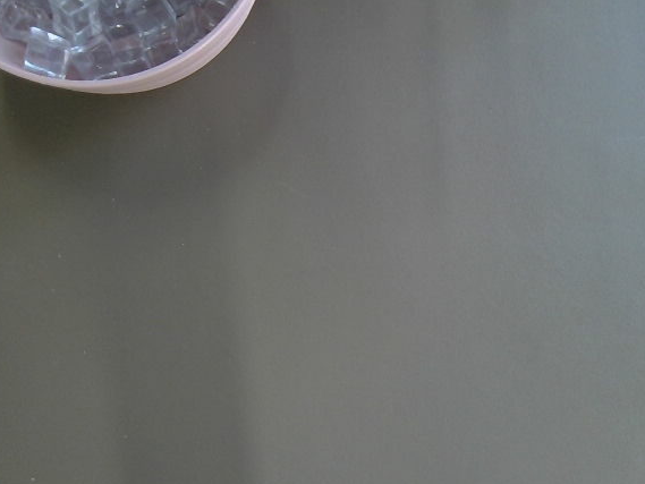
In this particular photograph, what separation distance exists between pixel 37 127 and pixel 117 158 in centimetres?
5.9

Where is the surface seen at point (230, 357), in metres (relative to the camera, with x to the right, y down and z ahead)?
(-0.063, 0.080, 0.360)

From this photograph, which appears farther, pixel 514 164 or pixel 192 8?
pixel 514 164

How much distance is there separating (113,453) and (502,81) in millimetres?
372

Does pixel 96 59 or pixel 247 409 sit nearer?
pixel 96 59

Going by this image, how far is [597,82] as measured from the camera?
0.37 meters

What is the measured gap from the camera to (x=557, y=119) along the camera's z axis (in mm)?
366

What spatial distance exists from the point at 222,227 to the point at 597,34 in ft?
0.96

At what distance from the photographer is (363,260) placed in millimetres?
362

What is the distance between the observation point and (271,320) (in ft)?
1.18

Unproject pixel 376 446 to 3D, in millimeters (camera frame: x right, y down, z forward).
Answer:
(37, 140, 361)

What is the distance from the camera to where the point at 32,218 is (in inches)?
14.10

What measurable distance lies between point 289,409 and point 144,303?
124 millimetres

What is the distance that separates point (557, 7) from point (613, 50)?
49mm

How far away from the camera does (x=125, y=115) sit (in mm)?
360

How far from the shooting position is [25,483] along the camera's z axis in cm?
35.7

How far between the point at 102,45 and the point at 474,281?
0.921 ft

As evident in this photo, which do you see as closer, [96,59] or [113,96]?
[96,59]

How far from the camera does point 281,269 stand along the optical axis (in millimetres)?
361

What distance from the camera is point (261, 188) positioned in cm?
36.1

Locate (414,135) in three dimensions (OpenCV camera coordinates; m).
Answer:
(0.063, -0.074, 0.364)
